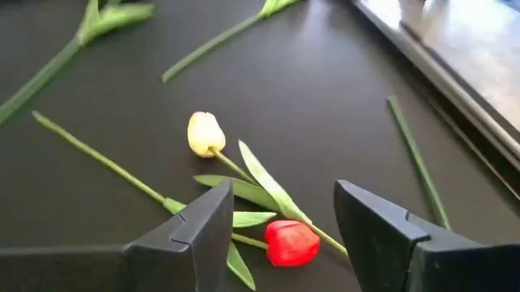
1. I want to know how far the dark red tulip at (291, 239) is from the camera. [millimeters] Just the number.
208
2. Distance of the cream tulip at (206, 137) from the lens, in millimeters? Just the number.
258
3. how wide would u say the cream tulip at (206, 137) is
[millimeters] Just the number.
35
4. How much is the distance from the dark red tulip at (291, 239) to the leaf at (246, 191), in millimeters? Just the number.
63
